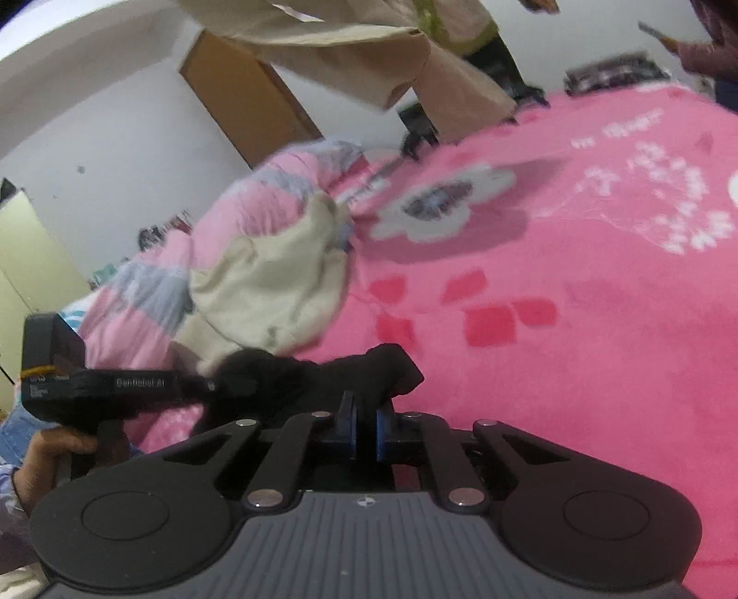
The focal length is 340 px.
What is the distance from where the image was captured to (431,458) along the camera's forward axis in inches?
2.78

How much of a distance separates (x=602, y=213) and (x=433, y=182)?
36.7 centimetres

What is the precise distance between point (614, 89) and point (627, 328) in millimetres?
673

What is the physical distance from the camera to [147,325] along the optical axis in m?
0.490

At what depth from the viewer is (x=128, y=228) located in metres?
1.852

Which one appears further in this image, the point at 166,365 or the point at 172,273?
the point at 172,273

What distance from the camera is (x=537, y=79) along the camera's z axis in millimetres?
1119

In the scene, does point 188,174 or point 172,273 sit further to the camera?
point 188,174

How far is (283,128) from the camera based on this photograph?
2.069m

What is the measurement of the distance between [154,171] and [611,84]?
260.4cm

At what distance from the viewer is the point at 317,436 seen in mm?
89

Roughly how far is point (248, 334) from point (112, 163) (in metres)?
2.384

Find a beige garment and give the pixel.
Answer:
(346, 46)

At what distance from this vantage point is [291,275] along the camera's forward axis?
45.6 cm

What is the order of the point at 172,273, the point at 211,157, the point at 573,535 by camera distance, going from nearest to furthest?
the point at 573,535, the point at 172,273, the point at 211,157

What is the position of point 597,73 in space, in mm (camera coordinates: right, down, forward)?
(486, -510, 465)

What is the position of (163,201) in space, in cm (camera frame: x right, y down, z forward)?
(-143.6, -80.8, 203.2)

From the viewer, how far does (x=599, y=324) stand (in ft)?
0.559

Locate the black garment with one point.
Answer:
(322, 377)

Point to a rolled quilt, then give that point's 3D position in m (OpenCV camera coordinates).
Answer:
(152, 286), at (-0.395, -0.054, 0.547)
